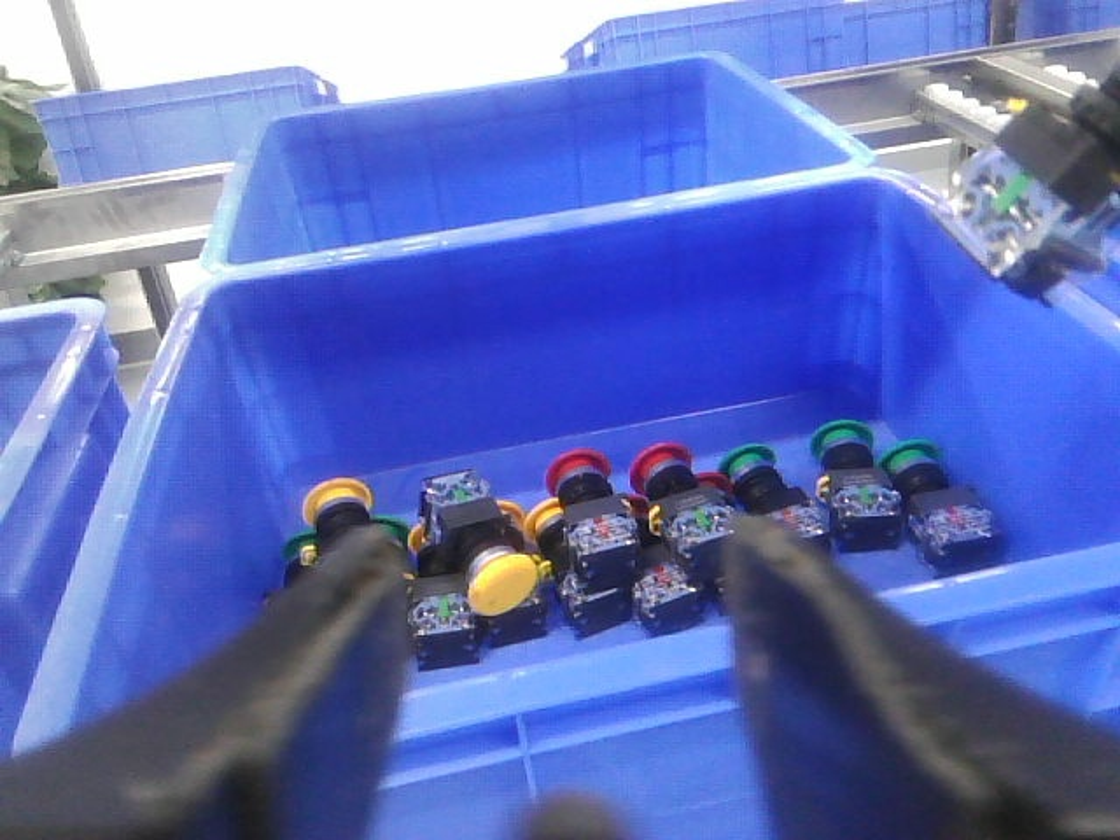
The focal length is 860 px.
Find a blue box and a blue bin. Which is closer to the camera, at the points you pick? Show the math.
Blue box: at (538, 149), depth: about 80.8 cm
Blue bin: at (63, 412), depth: about 40.7 cm
Depths: 40.7 < 80.8
Answer: blue bin
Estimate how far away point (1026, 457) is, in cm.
43.0
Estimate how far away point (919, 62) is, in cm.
122.2
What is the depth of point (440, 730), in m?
0.245
